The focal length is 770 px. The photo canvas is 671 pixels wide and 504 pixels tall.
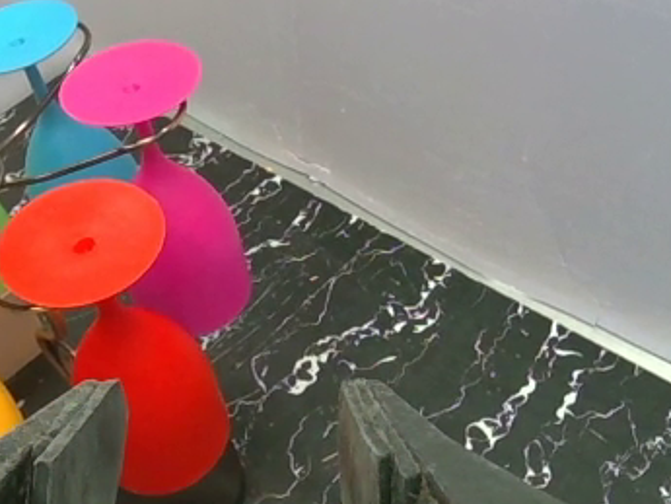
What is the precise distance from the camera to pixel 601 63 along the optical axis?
0.569 m

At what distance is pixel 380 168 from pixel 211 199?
0.348 metres

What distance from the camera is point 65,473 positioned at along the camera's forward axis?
98 millimetres

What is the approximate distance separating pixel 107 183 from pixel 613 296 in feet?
1.598

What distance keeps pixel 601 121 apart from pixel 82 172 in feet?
1.259

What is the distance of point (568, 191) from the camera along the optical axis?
650mm

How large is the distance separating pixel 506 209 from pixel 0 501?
656 millimetres

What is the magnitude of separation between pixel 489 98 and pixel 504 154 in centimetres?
5.2

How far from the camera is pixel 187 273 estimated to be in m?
0.458

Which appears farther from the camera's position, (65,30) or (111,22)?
(111,22)

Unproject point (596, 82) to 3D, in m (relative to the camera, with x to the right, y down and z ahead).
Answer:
(0.187, -0.121, 0.580)

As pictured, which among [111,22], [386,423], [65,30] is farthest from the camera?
[111,22]

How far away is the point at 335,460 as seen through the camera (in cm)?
61.8

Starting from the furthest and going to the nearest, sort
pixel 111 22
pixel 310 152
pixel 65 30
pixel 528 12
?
1. pixel 111 22
2. pixel 310 152
3. pixel 528 12
4. pixel 65 30

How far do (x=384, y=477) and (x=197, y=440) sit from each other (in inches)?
12.93

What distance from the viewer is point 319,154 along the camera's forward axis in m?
0.834

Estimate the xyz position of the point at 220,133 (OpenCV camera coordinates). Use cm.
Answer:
(-13.6, -13.9, 90.4)

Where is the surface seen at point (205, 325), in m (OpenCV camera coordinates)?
(-0.084, 0.048, 0.488)

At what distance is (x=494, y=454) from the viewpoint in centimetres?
61.5

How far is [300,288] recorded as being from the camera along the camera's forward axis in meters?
0.739

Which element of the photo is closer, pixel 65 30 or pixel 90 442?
pixel 90 442

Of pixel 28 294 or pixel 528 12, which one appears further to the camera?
pixel 528 12

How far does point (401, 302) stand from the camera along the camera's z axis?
72.2 cm
